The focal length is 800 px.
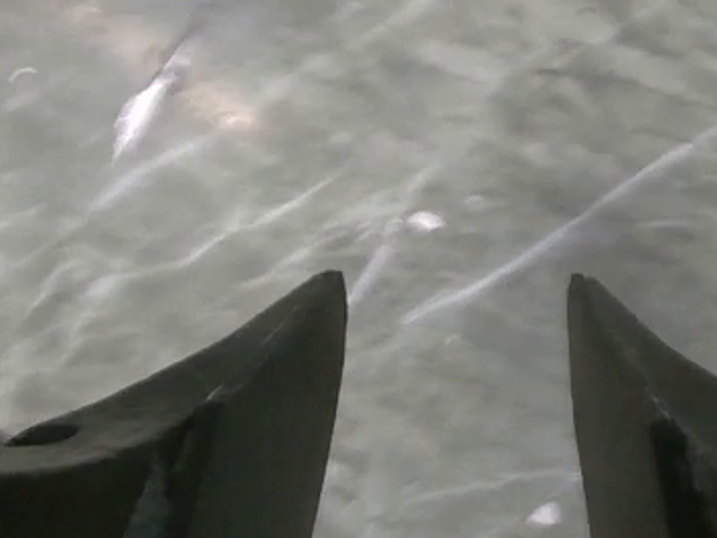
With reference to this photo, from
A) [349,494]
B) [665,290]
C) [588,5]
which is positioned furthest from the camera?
[349,494]

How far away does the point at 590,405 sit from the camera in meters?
0.111

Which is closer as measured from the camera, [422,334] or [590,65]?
[590,65]

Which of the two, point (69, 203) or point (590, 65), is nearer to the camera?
point (590, 65)

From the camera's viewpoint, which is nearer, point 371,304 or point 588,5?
point 588,5

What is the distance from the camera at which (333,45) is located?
0.225 meters

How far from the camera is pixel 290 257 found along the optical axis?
24.6 cm

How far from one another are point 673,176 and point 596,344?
139 mm

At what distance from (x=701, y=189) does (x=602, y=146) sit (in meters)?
0.033

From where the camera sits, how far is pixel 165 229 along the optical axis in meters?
0.248

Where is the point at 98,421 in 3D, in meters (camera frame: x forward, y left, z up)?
(0.088, 0.026, -0.015)

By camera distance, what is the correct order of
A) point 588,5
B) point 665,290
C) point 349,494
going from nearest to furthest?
point 588,5 → point 665,290 → point 349,494

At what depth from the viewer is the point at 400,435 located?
0.853 ft

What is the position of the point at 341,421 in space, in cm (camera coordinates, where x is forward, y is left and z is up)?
(26.1, 0.5, -4.8)

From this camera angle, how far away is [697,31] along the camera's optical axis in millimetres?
210

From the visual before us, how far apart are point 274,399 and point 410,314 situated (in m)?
0.144

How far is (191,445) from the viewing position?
80mm

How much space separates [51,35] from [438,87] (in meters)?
0.110

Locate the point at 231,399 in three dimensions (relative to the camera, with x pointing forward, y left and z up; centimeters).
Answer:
(9.2, 1.3, -1.4)

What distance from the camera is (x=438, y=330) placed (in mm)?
247

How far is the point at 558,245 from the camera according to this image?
0.769 ft

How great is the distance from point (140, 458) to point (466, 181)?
0.565ft
